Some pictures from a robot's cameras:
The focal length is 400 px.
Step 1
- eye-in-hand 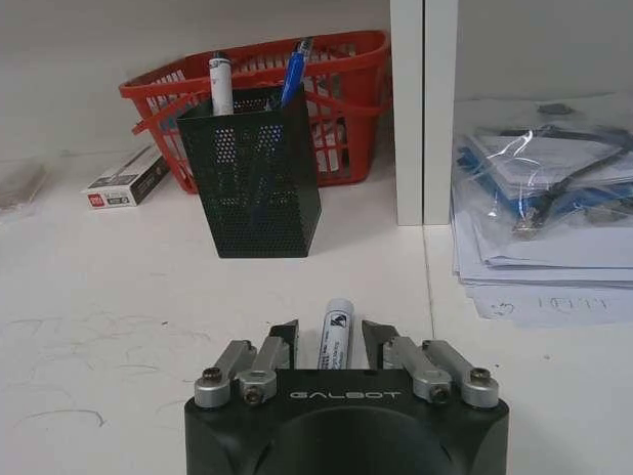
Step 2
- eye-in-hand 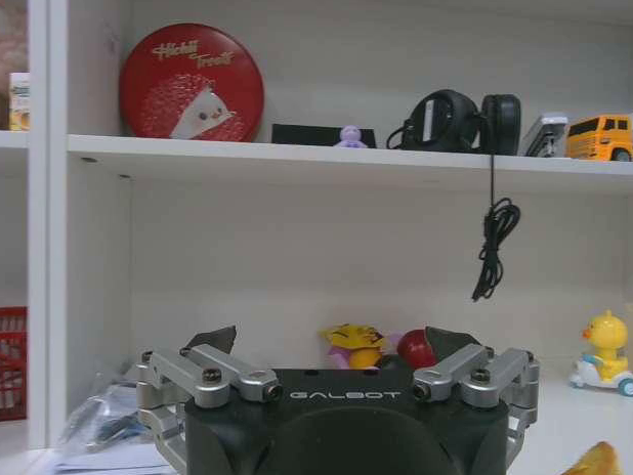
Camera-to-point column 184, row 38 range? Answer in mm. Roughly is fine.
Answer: 613
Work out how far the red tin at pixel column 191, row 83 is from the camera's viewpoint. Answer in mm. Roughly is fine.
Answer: 614
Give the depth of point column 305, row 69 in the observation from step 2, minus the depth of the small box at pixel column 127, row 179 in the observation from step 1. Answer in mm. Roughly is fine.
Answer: 287
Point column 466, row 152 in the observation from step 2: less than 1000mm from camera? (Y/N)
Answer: Y.
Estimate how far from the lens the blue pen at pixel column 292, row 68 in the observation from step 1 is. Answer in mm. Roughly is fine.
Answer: 278
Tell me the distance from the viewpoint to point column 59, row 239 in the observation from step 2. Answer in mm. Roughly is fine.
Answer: 434
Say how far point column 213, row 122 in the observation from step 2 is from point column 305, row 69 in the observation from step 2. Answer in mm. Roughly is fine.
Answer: 211
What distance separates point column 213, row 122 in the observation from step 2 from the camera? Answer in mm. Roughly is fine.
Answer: 618
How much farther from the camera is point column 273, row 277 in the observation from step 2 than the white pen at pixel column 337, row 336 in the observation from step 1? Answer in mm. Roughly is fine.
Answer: 503
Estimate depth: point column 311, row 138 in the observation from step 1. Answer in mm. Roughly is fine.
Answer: 324
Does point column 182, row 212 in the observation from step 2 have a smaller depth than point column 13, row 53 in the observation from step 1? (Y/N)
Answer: N.
